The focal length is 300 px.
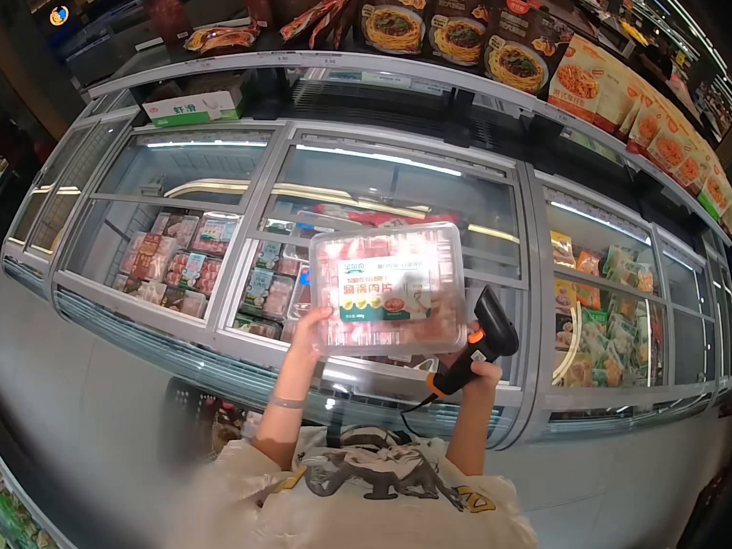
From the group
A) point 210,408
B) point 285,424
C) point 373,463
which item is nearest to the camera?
point 373,463

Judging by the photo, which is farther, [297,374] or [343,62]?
[343,62]

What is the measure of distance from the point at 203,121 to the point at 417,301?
91.0 centimetres

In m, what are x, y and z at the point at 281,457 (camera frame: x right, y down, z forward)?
(-0.121, 0.282, 0.380)

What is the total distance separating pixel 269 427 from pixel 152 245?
0.92 meters

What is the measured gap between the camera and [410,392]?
81.4 centimetres

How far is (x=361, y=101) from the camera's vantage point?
84.2cm

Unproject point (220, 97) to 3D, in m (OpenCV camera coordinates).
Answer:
(-0.429, -0.552, 0.717)

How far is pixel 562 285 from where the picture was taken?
880 millimetres

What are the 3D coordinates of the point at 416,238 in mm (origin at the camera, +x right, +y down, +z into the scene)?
(70, -48, 401)

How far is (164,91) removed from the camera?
0.73 metres

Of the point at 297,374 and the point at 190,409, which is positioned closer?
the point at 297,374

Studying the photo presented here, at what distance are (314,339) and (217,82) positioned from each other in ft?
3.22

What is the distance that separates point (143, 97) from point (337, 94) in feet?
2.47

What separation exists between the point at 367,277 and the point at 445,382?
0.19 metres

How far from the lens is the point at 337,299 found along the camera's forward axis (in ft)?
1.35

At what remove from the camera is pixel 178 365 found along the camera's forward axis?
733mm

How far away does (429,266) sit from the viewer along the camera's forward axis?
0.39 m

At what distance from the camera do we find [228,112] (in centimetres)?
77.9

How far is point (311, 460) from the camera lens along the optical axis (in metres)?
0.30

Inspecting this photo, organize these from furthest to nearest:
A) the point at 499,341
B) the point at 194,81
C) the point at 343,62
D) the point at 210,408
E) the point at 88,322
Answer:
the point at 210,408 → the point at 194,81 → the point at 88,322 → the point at 343,62 → the point at 499,341

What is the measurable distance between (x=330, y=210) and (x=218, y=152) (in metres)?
0.46

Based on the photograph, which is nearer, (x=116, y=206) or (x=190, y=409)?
(x=116, y=206)
